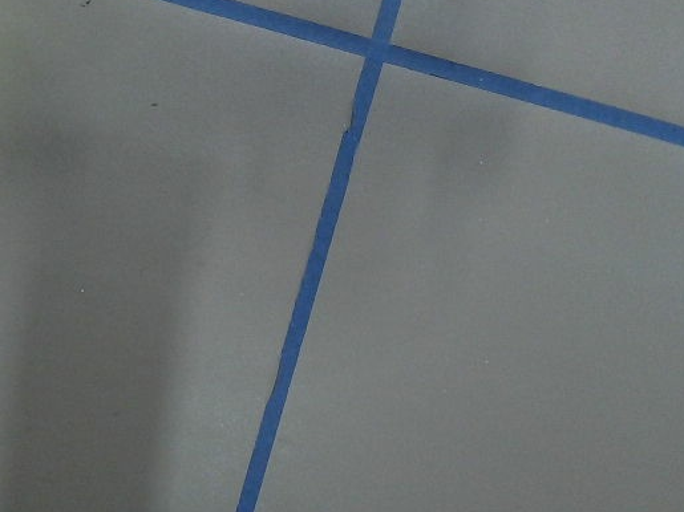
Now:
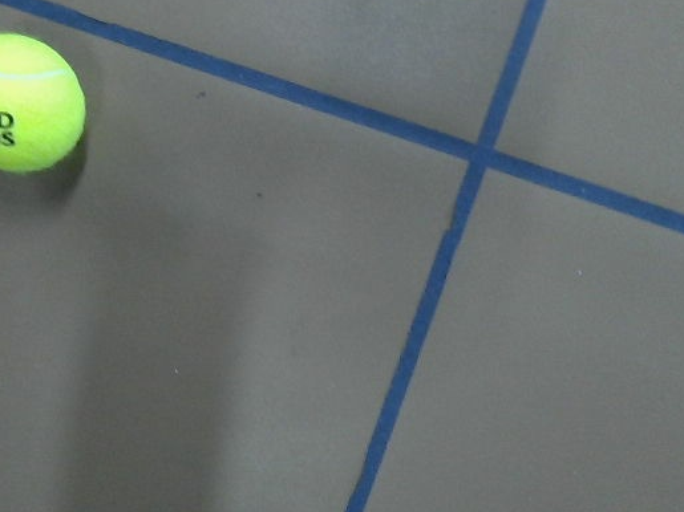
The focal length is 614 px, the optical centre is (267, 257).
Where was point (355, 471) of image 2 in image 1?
[271, 378]
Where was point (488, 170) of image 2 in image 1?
[384, 65]
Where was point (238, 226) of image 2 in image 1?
[135, 138]
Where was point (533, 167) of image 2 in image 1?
[428, 60]
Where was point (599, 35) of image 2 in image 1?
out of view
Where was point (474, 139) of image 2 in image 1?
[369, 34]
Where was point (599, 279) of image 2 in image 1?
[500, 169]
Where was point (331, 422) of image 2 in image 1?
[244, 331]
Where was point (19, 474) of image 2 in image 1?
out of view
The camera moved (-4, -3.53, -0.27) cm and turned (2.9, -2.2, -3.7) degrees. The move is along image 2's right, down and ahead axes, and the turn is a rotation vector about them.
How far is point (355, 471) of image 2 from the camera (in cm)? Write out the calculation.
Same point in image 1: (271, 378)
Lens distortion: small
With the camera's turn undone = (271, 378) rotated by (-2.9, 2.2, 3.7) degrees = (286, 411)
Disparity in x = 286 − 355 = -69 px
Pixels from centre = 286 − 267 = 19 px
Depth = (focal length × move right − pixels from centre × move ahead) / disparity = (614 × (-4) − 19 × (-0.27)) / (-69) = (-2456 − (-5.13)) / (-69) = -2450.87 / (-69) = 35.5 cm
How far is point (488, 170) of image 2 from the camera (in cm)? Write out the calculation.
Same point in image 1: (384, 65)
Lens distortion: small
With the camera's turn undone = (384, 65) rotated by (-2.9, 2.2, 3.7) degrees = (418, 106)
Disparity in x = 418 − 488 = -70 px
Pixels from centre = 418 − 267 = 151 px
Depth = (focal length × move right − pixels from centre × move ahead) / disparity = (614 × (-4) − 151 × (-0.27)) / (-70) = (-2456 − (-40.77)) / (-70) = -2415.23 / (-70) = 34.5 cm
